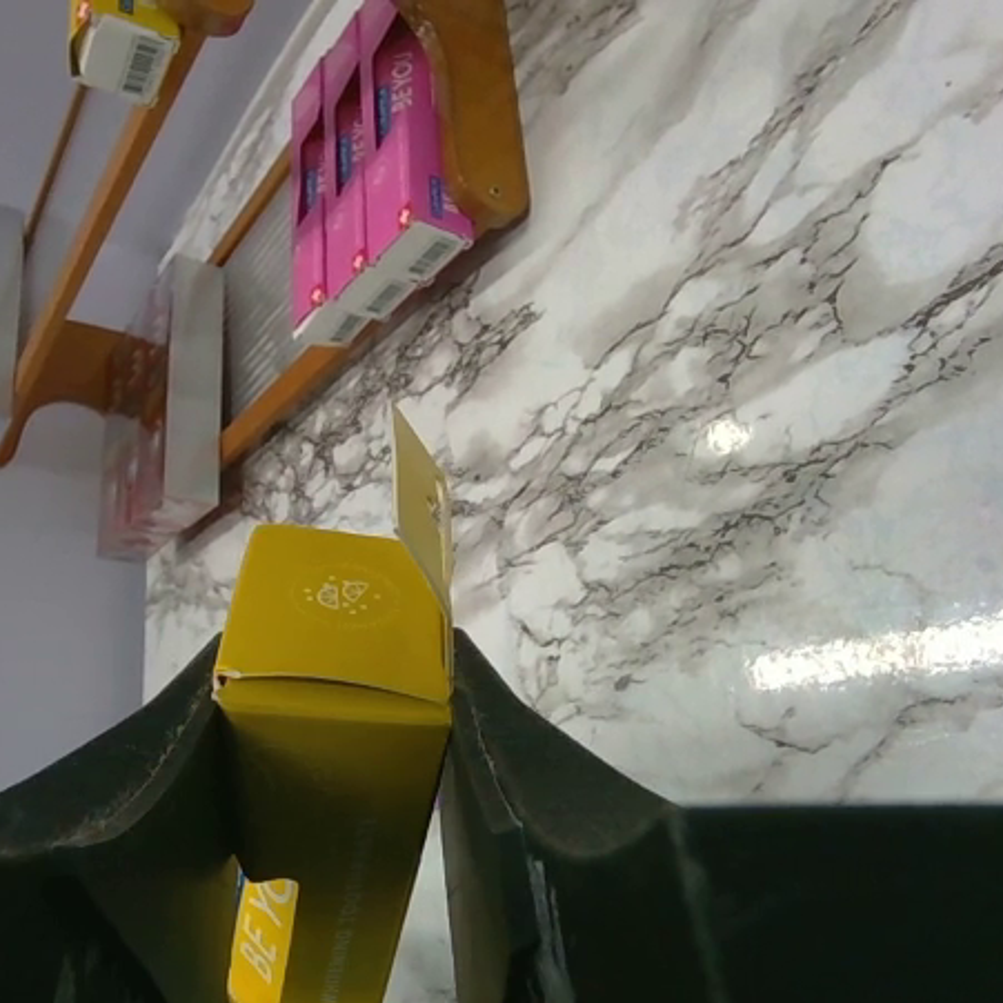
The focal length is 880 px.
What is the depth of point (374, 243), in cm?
39.1
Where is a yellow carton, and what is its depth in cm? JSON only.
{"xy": [123, 43], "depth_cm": 32.3}
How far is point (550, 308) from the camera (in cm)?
37.4
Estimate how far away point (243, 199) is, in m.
0.712
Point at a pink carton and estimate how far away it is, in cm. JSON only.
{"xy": [421, 232], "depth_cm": 37.3}
